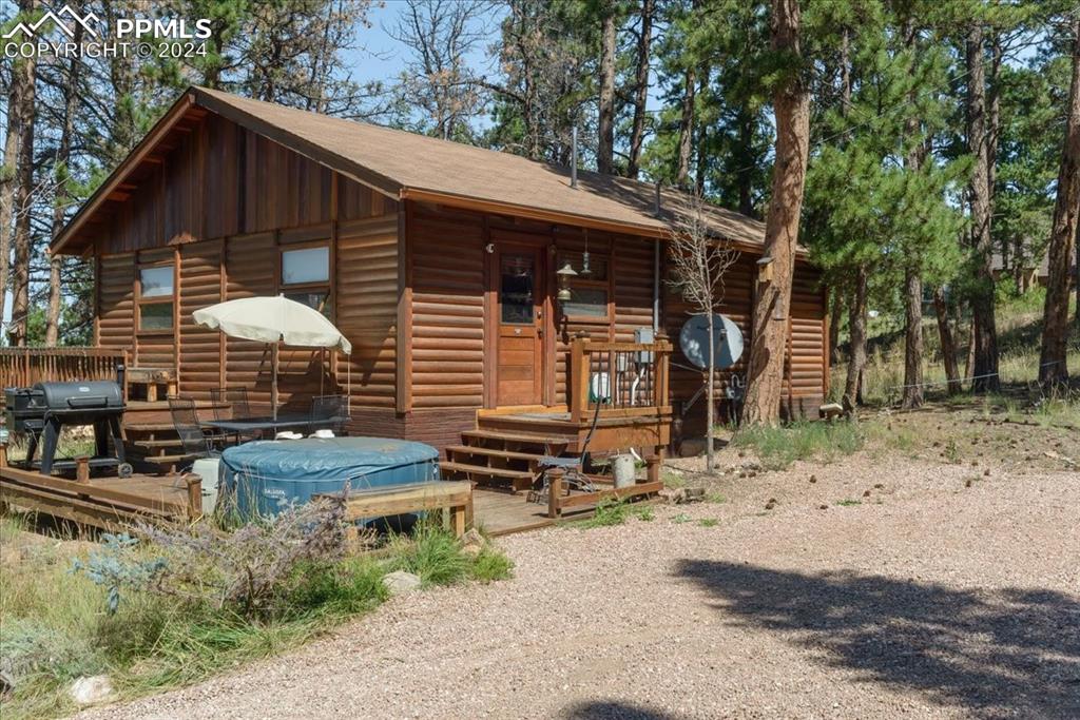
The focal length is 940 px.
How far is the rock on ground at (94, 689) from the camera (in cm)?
487.5
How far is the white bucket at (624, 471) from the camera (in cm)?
931.2
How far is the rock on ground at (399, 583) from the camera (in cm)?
608.2
